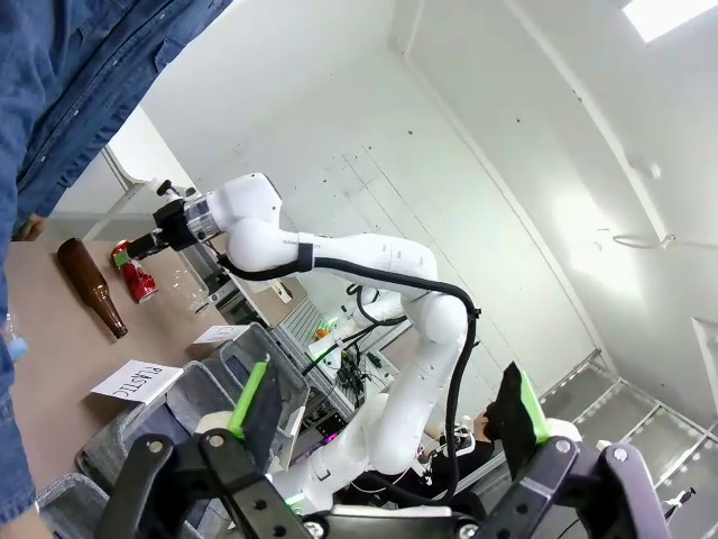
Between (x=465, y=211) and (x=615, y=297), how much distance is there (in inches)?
53.97

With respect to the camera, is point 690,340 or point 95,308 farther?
point 690,340

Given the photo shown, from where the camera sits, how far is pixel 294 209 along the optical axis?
316.7cm

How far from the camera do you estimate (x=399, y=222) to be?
3.16 m

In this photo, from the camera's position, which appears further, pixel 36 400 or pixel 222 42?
pixel 222 42

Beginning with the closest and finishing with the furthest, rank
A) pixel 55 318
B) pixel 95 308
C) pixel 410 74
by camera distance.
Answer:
pixel 55 318
pixel 95 308
pixel 410 74

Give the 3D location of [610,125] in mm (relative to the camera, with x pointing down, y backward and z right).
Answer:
(-778, -1725, 1302)

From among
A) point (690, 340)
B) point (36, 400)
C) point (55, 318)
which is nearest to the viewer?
point (36, 400)

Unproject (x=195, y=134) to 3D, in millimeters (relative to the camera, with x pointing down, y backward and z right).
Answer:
(-956, -2493, -1105)

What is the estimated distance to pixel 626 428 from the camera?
2.65 metres

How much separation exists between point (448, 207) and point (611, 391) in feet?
7.27

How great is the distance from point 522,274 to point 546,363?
2.715 feet

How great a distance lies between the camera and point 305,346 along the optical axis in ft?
6.94

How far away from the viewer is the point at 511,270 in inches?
125.37

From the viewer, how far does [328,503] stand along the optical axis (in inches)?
35.81

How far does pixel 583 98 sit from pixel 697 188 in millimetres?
757

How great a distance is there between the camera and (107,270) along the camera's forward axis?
0.71 meters

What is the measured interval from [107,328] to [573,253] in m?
3.10

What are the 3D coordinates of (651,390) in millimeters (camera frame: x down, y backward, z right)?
(976, -2744, 2491)

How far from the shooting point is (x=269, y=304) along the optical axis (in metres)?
2.09

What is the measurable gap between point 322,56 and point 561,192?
1944 mm

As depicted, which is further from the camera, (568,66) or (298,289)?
(298,289)

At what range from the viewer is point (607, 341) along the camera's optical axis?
3092mm
